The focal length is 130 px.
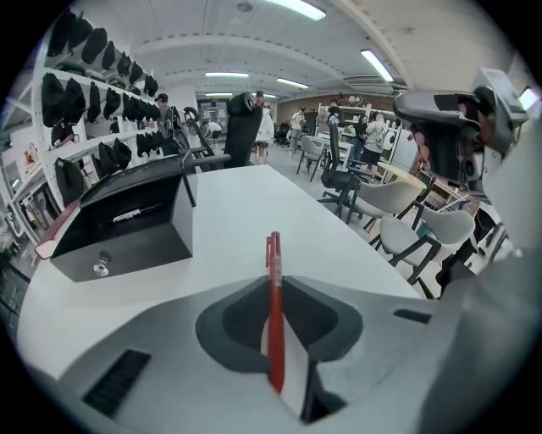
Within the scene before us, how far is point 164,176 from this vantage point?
165 mm

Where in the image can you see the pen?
(273, 253)

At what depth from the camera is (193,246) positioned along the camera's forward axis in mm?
147

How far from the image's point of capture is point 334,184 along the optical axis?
4.199 feet

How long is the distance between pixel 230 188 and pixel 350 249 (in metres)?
0.26

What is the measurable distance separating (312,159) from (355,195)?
1559mm

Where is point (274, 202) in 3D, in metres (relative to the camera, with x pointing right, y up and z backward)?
(0.004, 0.023, -0.241)

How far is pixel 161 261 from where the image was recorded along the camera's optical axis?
114 millimetres

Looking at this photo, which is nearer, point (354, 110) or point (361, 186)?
point (361, 186)

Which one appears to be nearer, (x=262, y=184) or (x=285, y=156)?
(x=262, y=184)

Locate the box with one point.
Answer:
[127,241]

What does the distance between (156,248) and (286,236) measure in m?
0.16

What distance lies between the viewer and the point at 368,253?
0.15 m

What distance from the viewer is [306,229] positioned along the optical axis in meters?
0.19

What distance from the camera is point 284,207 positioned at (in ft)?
0.75

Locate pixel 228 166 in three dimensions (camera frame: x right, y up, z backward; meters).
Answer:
(-0.391, 0.419, -1.048)

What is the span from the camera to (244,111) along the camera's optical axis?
2.364 ft

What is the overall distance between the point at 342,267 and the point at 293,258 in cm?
6.1
